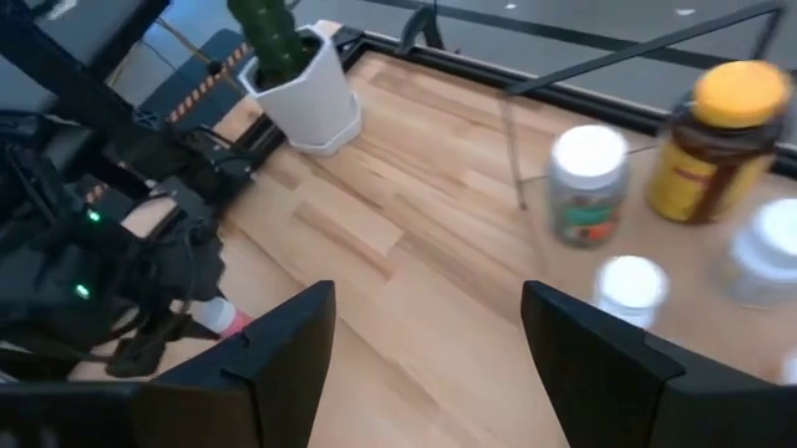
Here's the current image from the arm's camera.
Question: Can you tell me the distance from the gripper's fingers to the pink bottle at (214, 312)? Give it in m.
Answer: 0.415 m.

Question: Move the end effector until it points at the white cap at (590, 148) — how far in each direction, sideways and vertical? Give it in m.
Answer: 0.138 m right; 0.005 m up.

Question: The white cap at (590, 148) is how far from the camera? Give it in m.
Answer: 0.304 m.

